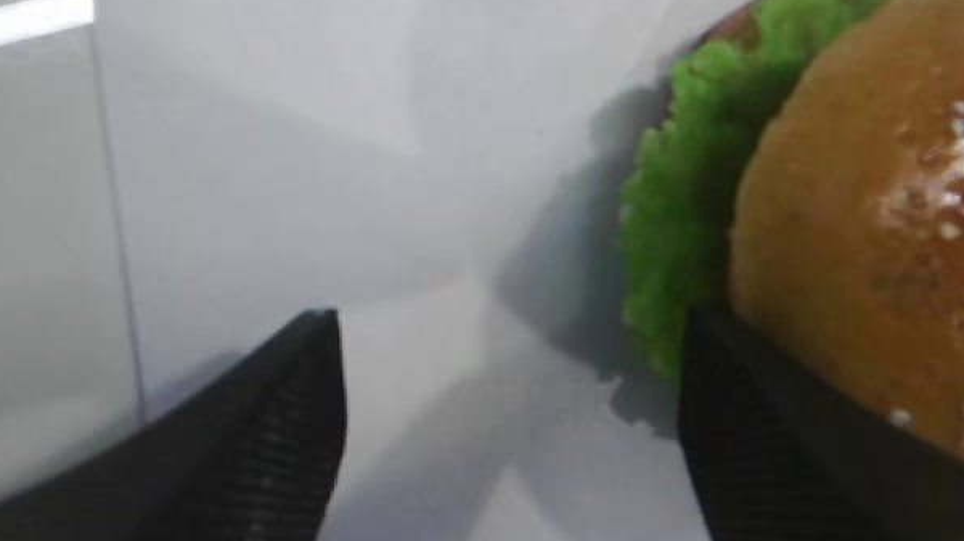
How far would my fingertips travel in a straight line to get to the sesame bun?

The sesame bun is 2.1 inches away.

